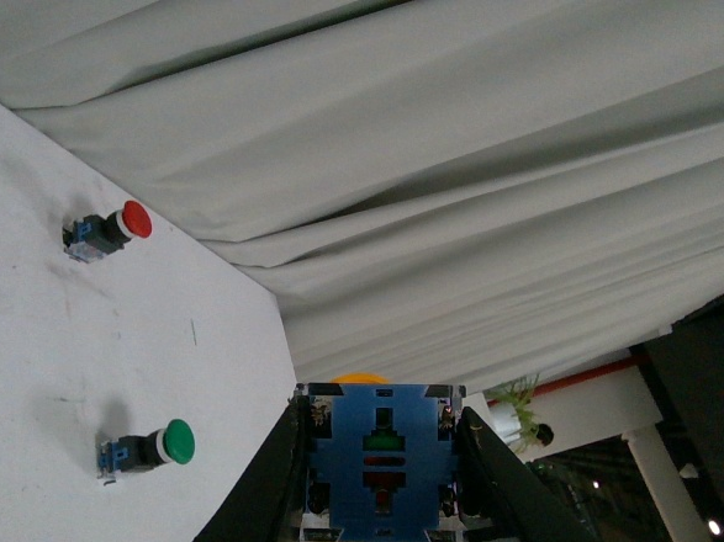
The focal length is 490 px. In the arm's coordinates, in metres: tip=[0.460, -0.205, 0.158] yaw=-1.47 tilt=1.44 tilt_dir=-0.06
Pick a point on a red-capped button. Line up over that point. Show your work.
Red-capped button: pixel (136, 216)
Spot straight below the gripper: (372, 406)
Offset right in the picture ≈ 0.007 m, ignoring height (the point only appears left of the landing spot because of the viewpoint)
Offset up in the picture ≈ 0.281 m
Picture right, in the arm's axes = (cos(yaw), sin(yaw)) = (cos(-1.47), sin(-1.47)) = (0.101, -0.995)
Picture up, in the arm's axes = (-sin(yaw), cos(yaw)) = (0.995, 0.101)
Move = offset right × picture right + offset up × picture up = 0.007 × (0.101, -0.995) + 0.281 × (0.995, 0.101) = (0.280, 0.021) m
New position = tip + move = (0.460, -0.205) + (0.280, 0.021) = (0.740, -0.184) m
Length of the move = √(0.280² + 0.021²) = 0.281 m
Lined up before the move (within 0.02 m)? 0.281 ≥ 0.02, so no
